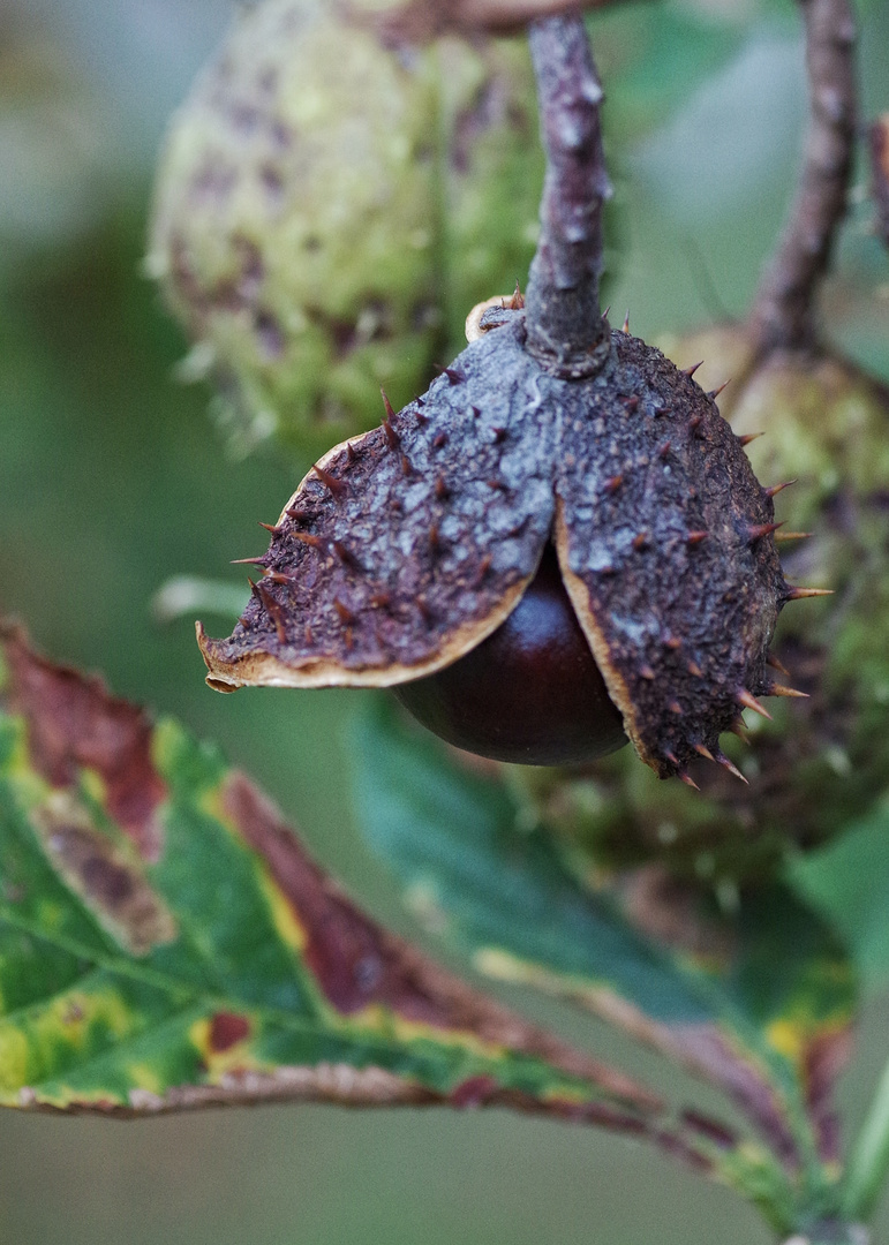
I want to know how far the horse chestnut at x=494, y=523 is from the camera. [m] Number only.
0.22
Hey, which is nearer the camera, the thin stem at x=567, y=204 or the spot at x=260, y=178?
thin stem at x=567, y=204
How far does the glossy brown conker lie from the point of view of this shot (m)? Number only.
0.22
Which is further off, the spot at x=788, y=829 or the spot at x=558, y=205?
spot at x=788, y=829
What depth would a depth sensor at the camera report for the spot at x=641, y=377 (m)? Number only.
0.23
